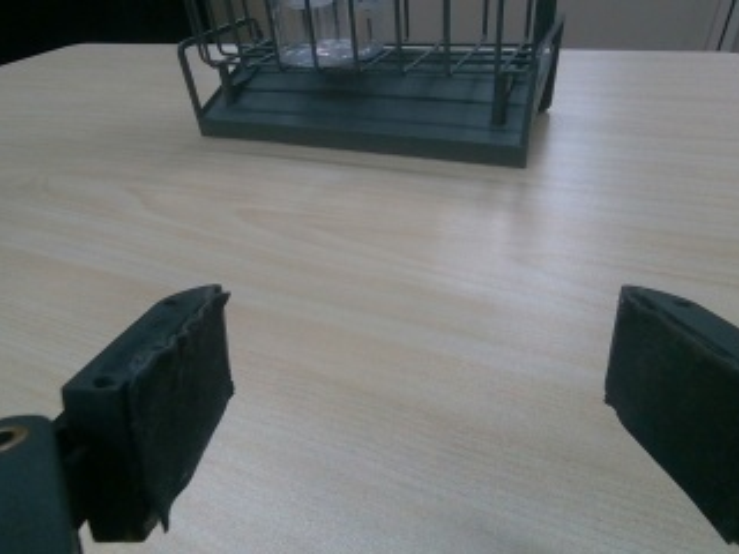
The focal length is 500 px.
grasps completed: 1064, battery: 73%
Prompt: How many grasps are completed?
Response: 1064 grasps have been completed.

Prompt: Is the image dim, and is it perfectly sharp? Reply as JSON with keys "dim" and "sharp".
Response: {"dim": true, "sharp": false}

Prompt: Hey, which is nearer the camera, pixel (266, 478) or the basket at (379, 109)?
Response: pixel (266, 478)

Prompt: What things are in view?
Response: Wire rack, clear glass or plastic item, gripper fingers, table

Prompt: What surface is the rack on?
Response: The rack is on a light wood-grain tabletop.

